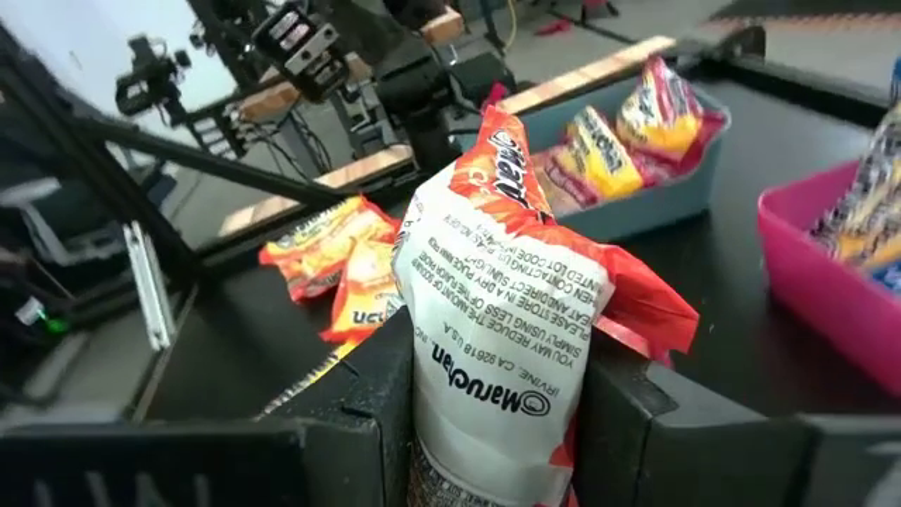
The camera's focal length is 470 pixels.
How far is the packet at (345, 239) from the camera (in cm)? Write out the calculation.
True size ≈ 12.0 cm
Endpoints: (283, 275), (387, 215)
Size in the image = √((387 − 283)² + (275 − 215)²) = 120 px
Distance from the camera = focal length × true size ÷ size in the image = 470 × 12.0 ÷ 120 = 47.0 cm
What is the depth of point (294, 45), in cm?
28.7
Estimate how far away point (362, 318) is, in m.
0.350
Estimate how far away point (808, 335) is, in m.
0.267
